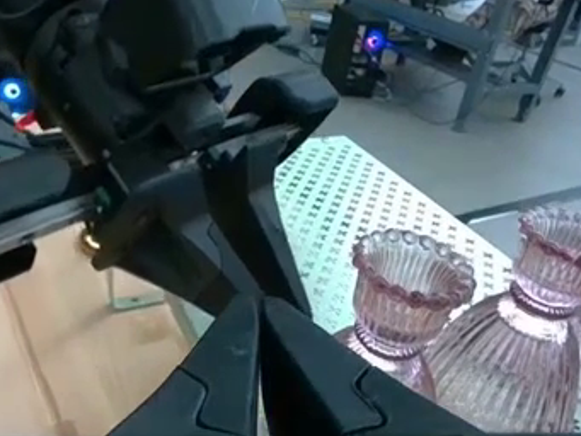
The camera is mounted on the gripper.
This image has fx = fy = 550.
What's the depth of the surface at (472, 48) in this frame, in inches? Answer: 125.3 in
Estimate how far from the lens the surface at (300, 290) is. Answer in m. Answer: 0.226 m
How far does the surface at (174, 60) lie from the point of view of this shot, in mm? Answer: 181 mm
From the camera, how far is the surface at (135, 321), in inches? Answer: 17.7 in
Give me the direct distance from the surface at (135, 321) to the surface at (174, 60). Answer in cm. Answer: 31.6 cm
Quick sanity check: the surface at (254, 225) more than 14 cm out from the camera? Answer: yes
